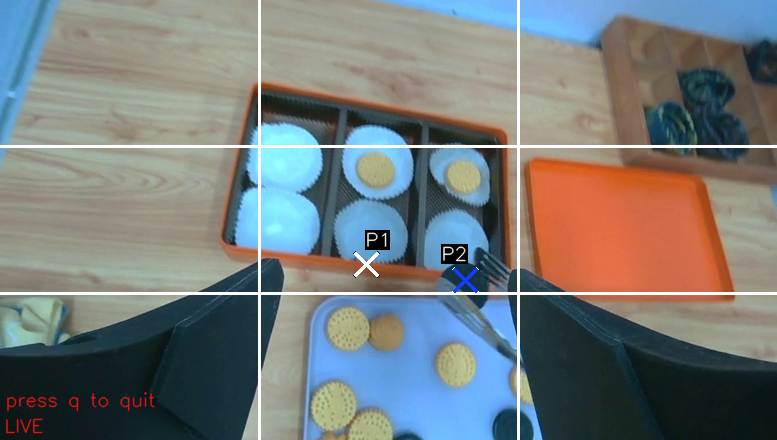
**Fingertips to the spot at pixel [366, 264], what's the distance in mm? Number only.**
273

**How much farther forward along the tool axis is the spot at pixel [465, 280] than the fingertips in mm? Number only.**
111

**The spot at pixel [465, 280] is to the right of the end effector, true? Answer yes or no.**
Yes.

